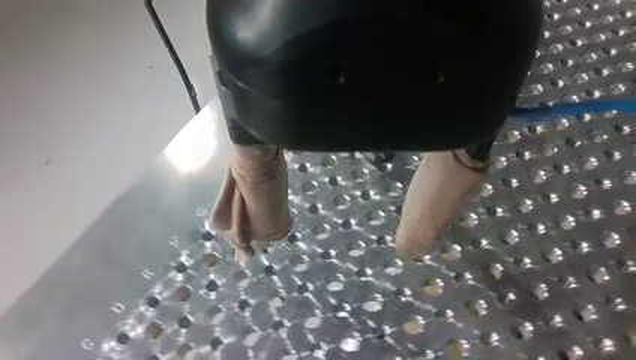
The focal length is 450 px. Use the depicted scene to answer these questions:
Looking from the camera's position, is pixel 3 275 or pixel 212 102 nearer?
pixel 212 102

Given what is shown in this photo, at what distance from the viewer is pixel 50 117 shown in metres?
1.305

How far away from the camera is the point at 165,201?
250 millimetres

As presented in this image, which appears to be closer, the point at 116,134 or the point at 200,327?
the point at 200,327

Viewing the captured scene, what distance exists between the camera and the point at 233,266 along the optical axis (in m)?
0.224

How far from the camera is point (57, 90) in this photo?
1367 mm

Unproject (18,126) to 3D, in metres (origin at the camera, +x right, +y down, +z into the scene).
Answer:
(-0.863, -0.191, 1.295)

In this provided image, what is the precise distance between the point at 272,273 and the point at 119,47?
147.9 centimetres

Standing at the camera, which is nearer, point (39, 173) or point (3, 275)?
point (3, 275)

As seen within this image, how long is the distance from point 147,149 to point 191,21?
0.516 meters

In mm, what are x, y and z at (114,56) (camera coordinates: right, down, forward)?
(-654, -433, 1435)

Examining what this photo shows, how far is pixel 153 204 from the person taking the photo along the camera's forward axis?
250 mm

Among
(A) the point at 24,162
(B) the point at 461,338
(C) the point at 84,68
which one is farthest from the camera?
(C) the point at 84,68

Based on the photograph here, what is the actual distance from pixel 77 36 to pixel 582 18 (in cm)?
161.5

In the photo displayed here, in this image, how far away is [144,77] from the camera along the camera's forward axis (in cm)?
136.4

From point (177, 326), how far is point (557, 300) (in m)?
0.170

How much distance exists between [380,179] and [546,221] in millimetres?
83

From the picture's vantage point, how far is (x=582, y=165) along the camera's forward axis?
0.236m

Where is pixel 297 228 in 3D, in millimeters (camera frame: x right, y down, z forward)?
(-13, 18, 232)

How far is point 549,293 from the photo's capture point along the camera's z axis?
0.201m

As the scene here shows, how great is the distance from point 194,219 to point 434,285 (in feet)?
0.416

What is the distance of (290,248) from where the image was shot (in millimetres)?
226

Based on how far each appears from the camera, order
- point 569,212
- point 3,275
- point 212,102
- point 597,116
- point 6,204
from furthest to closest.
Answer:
point 6,204 → point 3,275 → point 212,102 → point 597,116 → point 569,212
